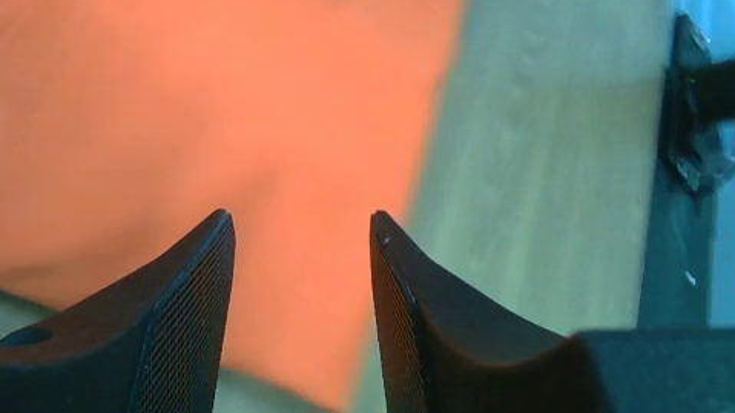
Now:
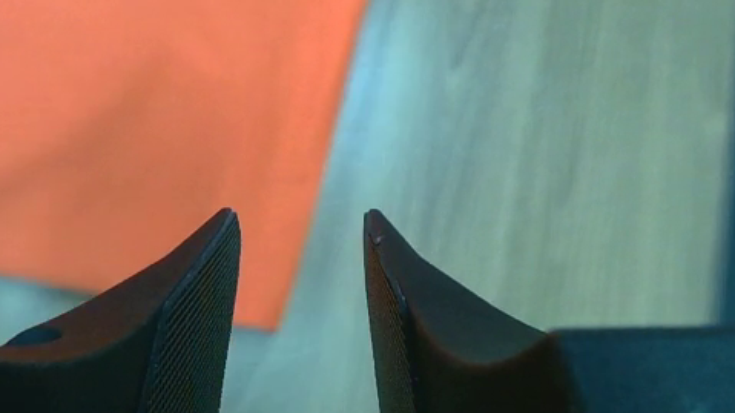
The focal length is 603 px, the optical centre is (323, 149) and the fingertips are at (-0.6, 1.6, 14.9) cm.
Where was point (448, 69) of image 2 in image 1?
[472, 260]
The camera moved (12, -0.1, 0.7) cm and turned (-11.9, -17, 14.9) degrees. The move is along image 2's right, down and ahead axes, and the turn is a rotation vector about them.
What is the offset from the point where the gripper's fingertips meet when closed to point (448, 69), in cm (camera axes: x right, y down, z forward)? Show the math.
Same point in image 1: (472, 260)
Lens distortion: small
Corrected for the turn = (472, 260) rotated by (11.9, 17, -14.9) degrees = (690, 68)
Shift in x = 690 - 448 = 242 px
Pixels from centre = 690 - 323 = 367 px
Depth = (focal length · move right - pixels from centre · move ahead) / shift = (603 · 12 - 367 · 0.7) / 242 = (7236 - 256.9) / 242 = 6979.1 / 242 = 28.8 cm
Right of the camera = (x - centre x) · depth / focal length = (448 - 323) · 28.8 / 603 = 6.0 cm
Down from the camera = (y - centre y) · depth / focal length = (69 - 149) · 28.8 / 603 = -3.8 cm
From the fingertips = (right, down, depth) - fingertips = (6.0, -3.8, 28.8) - (-0.6, 1.6, 14.9) = (6.6, -5.4, 13.9) cm
Between the fingers? no
